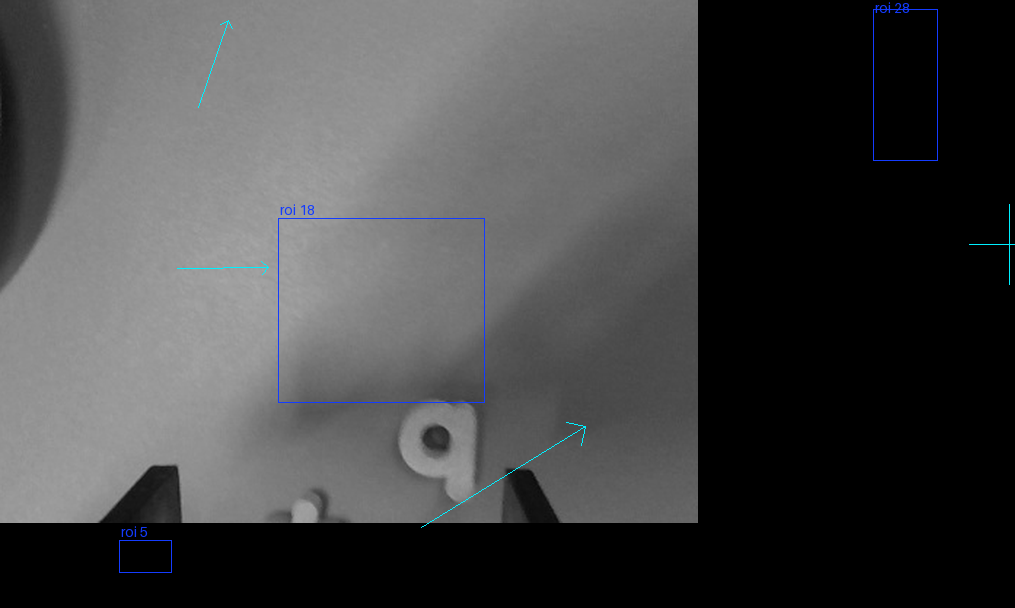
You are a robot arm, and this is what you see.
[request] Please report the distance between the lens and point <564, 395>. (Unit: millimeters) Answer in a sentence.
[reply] Its depth is about 181 millimeters.
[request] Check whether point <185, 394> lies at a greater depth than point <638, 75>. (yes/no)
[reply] yes
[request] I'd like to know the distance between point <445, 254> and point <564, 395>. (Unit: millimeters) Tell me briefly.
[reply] Somewhere around 61 millimeters.
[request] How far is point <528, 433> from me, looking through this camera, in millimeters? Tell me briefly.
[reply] Close to 184 millimeters.
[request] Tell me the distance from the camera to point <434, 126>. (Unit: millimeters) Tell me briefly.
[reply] About 181 millimeters from the camera.
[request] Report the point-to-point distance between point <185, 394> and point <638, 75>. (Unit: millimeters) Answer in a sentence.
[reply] The distance is about 184 millimeters.
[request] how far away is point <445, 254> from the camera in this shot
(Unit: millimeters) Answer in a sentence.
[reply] It's 184 millimeters away.
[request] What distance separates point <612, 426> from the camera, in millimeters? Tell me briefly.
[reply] Roughly 179 millimeters.
